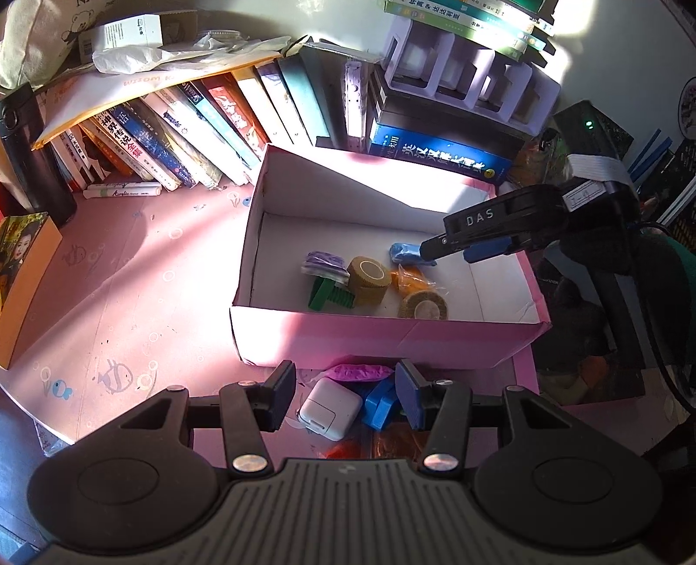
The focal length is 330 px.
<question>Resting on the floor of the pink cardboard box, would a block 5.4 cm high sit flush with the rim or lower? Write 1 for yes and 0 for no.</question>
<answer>1</answer>
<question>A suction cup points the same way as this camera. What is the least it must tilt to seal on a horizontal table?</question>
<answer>Approx. 37°</answer>
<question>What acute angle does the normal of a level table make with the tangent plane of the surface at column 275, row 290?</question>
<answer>Approx. 88°</answer>
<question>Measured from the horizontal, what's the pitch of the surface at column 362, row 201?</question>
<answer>Approx. 89°</answer>
